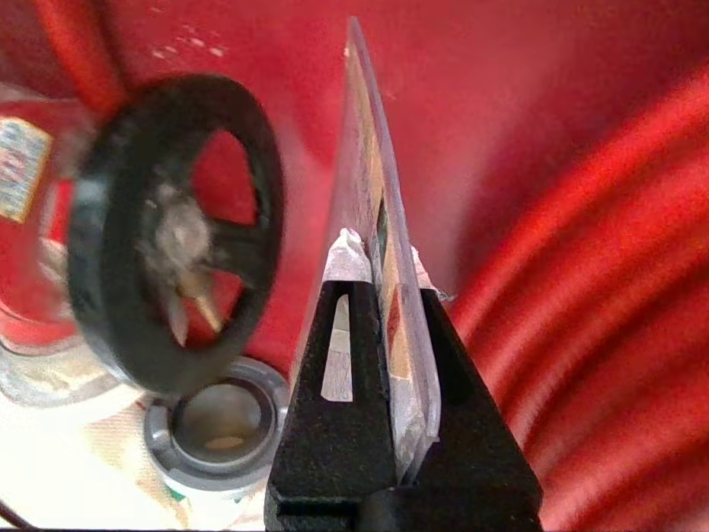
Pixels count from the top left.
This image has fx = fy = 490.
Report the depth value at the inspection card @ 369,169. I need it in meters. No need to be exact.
0.14
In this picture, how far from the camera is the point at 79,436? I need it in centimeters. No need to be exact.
29
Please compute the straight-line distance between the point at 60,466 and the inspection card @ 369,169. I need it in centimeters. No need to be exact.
30
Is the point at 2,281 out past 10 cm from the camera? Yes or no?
yes
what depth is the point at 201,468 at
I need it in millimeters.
317
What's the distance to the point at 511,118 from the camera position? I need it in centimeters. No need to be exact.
21
